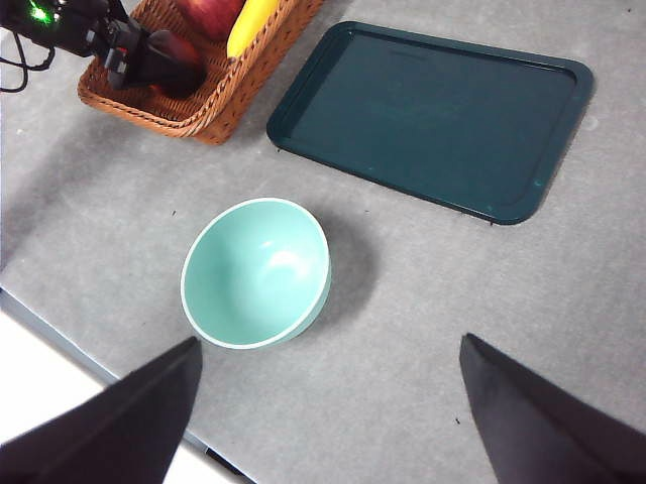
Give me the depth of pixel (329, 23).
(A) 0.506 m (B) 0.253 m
A
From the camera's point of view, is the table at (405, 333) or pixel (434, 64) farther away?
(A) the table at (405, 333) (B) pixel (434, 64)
B
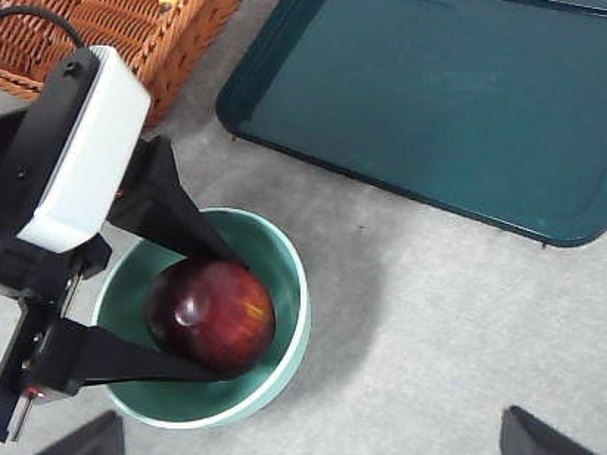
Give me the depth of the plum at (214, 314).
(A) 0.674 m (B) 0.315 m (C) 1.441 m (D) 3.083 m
B
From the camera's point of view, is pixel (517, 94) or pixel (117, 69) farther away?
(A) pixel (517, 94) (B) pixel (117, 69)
A
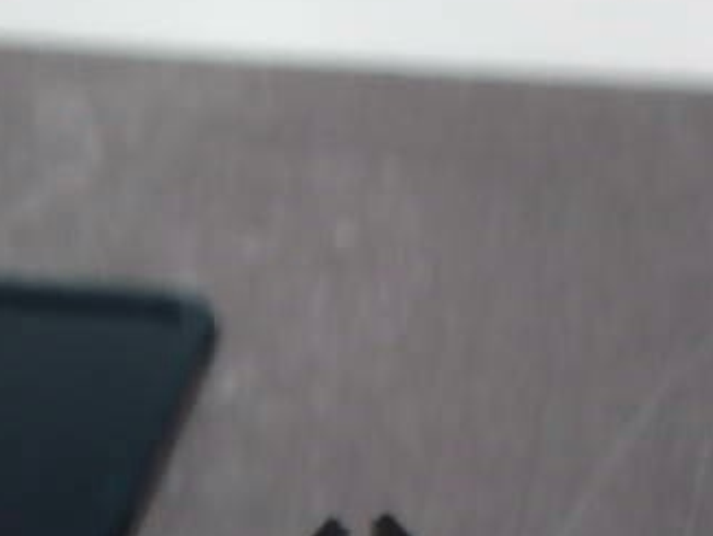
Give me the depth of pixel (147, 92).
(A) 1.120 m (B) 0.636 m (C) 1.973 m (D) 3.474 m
B
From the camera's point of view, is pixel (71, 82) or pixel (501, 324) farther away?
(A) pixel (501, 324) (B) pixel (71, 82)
B
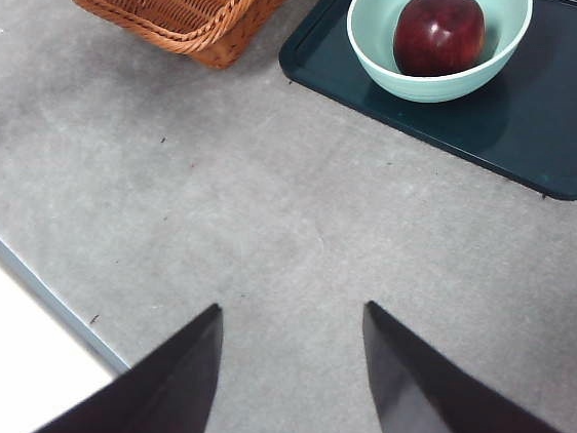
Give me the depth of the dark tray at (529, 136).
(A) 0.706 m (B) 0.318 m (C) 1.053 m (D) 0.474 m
B
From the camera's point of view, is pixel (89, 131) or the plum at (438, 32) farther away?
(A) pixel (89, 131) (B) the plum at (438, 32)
A
